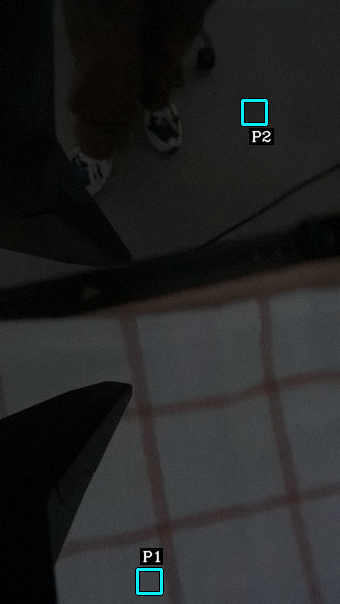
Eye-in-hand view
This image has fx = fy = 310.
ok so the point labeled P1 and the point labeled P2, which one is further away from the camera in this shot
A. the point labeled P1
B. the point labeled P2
B
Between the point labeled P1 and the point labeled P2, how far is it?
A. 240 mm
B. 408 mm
A
